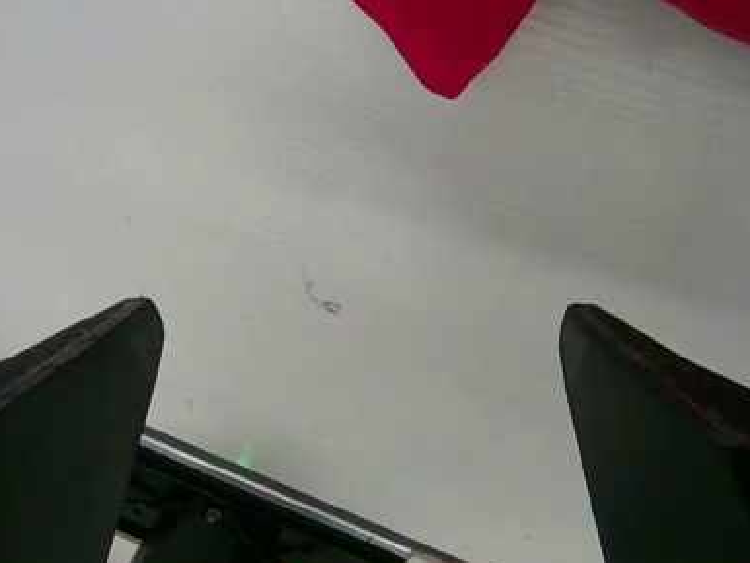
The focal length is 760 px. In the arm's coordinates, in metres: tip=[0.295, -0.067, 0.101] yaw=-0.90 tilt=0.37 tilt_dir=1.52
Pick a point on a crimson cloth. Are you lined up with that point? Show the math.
Crimson cloth: pixel (447, 20)
Going straight down, the gripper lands at: (453, 113)
Gap right in the picture ≈ -0.002 m
Gap up in the picture ≈ 0.028 m
Picture right, in the arm's axes = (cos(yaw), sin(yaw)) = (cos(-0.90), sin(-0.90)) = (0.622, -0.783)
Picture up, in the arm's axes = (-sin(yaw), cos(yaw)) = (0.783, 0.622)
Move = gap right × picture right + gap up × picture up = -0.002 × (0.622, -0.783) + 0.028 × (0.783, 0.622) = (0.021, 0.019) m
Target = tip + move = (0.295, -0.067) + (0.021, 0.019) = (0.316, -0.048) m
Distance to move = √(0.021² + 0.019²) = 0.028 m
Lined up (within 0.02 m)? 0.028 ≥ 0.02, so no
